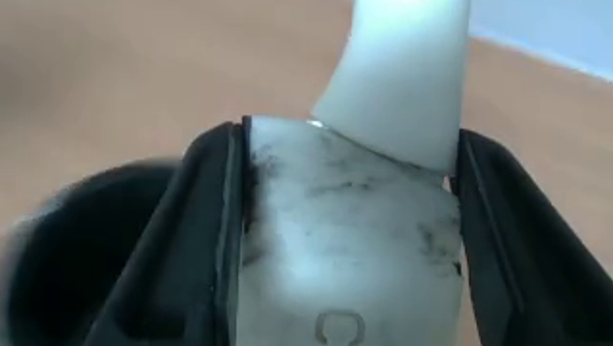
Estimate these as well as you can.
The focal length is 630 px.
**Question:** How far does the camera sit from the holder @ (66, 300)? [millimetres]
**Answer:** Roughly 292 millimetres

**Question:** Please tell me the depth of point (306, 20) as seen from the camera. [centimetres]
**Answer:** Roughly 74.3 centimetres

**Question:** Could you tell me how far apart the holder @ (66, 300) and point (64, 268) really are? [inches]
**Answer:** Roughly 0.6 inches

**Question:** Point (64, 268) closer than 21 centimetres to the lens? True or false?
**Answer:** False

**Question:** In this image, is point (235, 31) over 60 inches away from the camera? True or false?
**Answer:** False

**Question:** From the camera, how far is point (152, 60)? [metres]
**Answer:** Roughly 0.704 metres

